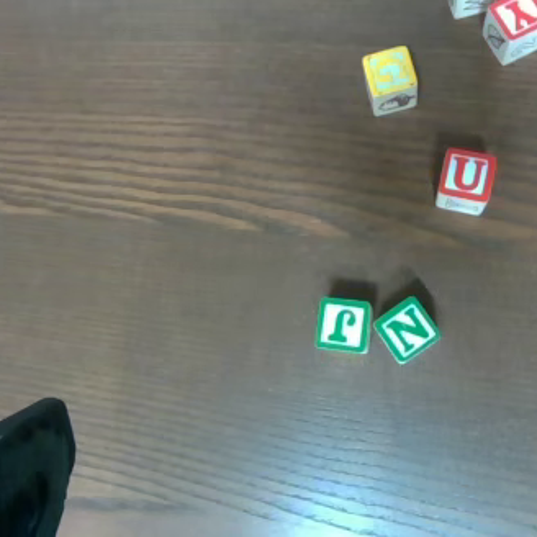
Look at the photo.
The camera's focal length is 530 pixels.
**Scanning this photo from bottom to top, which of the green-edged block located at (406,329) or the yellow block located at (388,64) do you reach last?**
the yellow block

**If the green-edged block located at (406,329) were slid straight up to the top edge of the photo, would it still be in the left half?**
no

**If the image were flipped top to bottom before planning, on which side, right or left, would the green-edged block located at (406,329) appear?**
right

